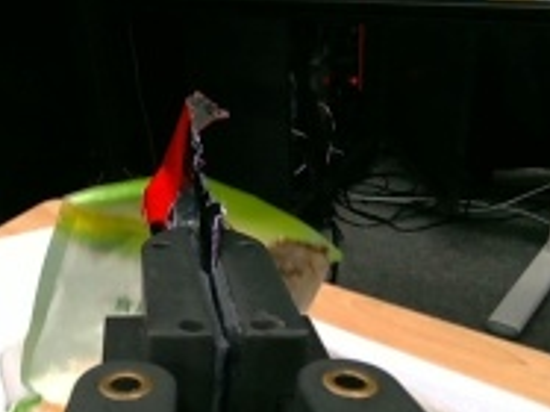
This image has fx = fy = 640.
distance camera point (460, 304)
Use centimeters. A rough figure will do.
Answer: 162
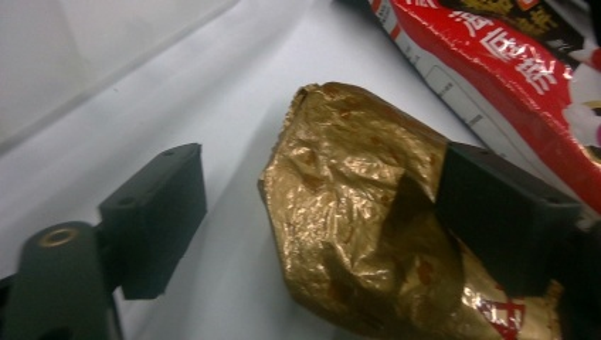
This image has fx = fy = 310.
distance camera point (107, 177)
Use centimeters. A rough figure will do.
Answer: 10
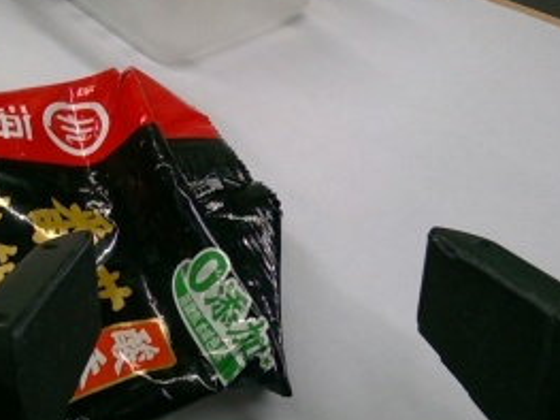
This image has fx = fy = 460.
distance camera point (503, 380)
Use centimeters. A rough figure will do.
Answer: 8
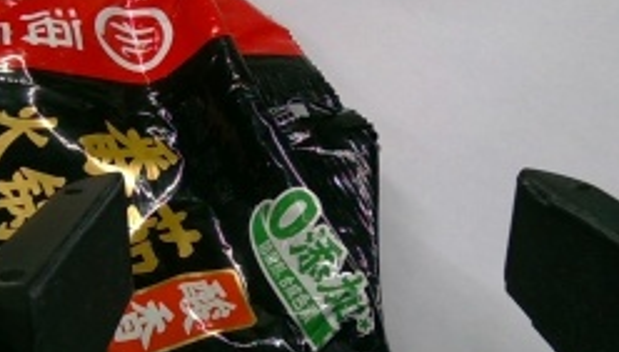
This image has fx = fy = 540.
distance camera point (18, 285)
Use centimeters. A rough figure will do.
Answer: 6
